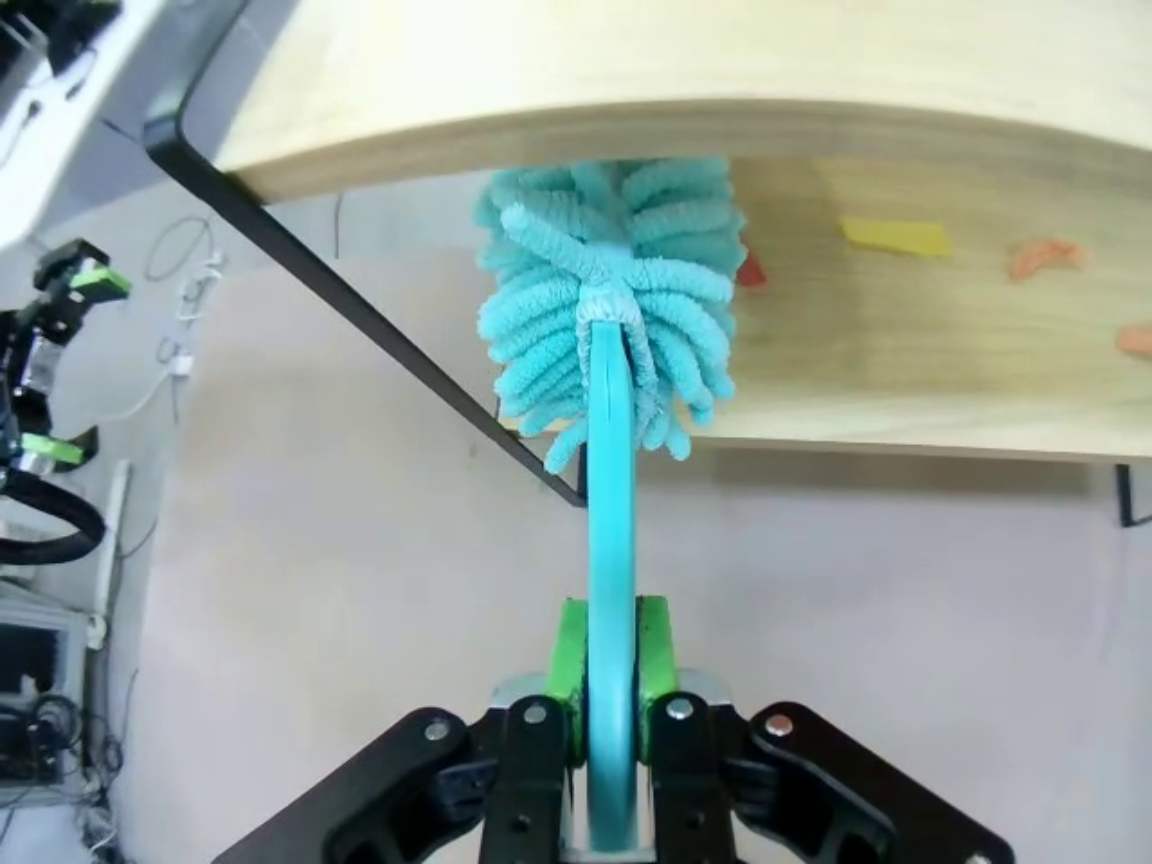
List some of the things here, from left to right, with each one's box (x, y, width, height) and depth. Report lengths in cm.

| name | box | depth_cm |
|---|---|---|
| orange paper scrap | [736, 248, 31, 40] | 27.3 |
| yellow paper scrap | [841, 218, 109, 39] | 26.2 |
| orange paper scrap | [1010, 238, 77, 45] | 24.5 |

